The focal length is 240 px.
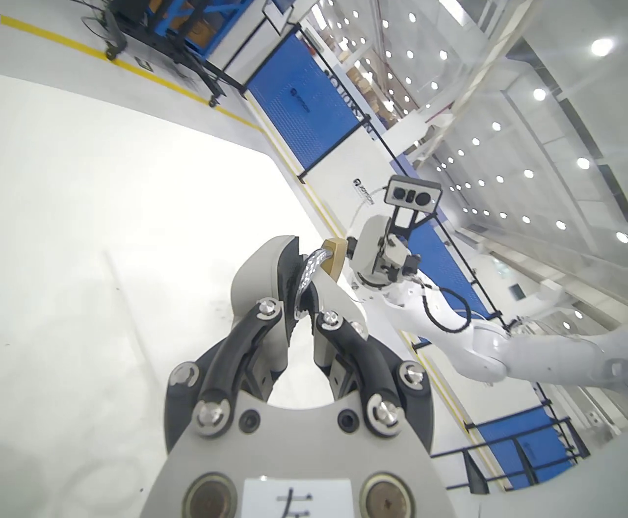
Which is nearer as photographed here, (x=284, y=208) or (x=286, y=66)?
(x=284, y=208)

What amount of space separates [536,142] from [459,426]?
5708 mm

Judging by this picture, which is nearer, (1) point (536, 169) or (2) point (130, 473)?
(2) point (130, 473)

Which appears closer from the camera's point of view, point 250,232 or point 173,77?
point 250,232

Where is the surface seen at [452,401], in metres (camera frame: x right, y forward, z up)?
(2.585, 3.977, -2.492)

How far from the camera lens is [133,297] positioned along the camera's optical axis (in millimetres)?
221

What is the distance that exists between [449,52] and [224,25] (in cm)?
508.6

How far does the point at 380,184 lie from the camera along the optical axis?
3.072 metres

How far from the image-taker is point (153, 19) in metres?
1.567

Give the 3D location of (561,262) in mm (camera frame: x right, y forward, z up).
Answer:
(6324, 5367, -39)

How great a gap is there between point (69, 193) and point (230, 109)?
9.941 ft

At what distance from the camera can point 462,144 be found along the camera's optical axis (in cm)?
609.9

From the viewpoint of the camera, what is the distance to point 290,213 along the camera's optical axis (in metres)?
0.641

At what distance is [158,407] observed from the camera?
194 mm

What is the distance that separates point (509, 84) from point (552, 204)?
275.5 cm

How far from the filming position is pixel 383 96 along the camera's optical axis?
643.6 cm

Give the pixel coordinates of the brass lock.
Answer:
[336,256]

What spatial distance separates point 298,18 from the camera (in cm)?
260.9
